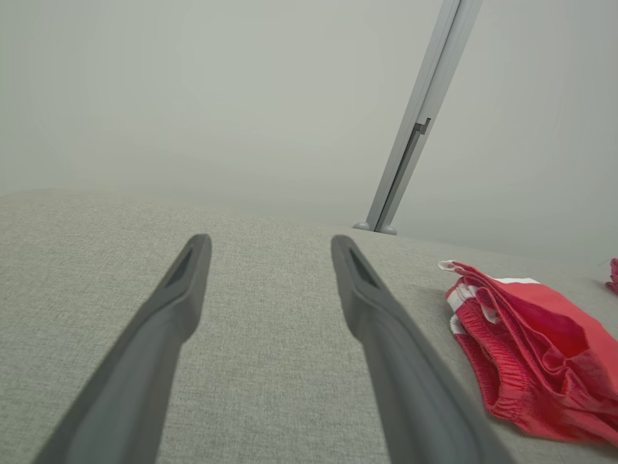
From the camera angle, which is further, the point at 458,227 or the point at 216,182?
the point at 458,227

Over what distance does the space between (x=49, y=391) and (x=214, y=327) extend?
11.1 cm

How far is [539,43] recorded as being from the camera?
0.610m

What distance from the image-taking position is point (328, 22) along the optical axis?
0.570m

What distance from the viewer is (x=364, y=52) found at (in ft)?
1.965

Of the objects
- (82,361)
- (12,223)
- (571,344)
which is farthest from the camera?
(12,223)

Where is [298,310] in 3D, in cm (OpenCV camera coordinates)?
(-1.0, 7.0, 28.3)

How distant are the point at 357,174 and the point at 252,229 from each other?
38.9 cm

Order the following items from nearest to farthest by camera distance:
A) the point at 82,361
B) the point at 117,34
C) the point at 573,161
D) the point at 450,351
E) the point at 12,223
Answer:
the point at 82,361
the point at 450,351
the point at 12,223
the point at 117,34
the point at 573,161

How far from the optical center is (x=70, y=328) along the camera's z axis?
217mm

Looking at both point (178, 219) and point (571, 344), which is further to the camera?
point (178, 219)

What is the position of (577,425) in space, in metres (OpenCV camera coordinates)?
(0.182, 0.131, 0.223)

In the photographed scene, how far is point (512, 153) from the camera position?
72.1 cm

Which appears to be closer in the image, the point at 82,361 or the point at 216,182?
the point at 82,361

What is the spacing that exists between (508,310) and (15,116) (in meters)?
0.923

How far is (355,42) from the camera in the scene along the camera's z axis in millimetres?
589

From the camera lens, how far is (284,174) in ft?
2.331

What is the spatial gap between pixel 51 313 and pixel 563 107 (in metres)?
0.913

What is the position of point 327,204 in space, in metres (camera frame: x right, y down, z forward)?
(0.042, -0.065, 0.755)

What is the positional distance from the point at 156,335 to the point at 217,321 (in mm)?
196

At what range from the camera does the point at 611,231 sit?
833mm

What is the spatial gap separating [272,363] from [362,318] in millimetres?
173

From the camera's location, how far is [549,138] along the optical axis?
70.5 cm
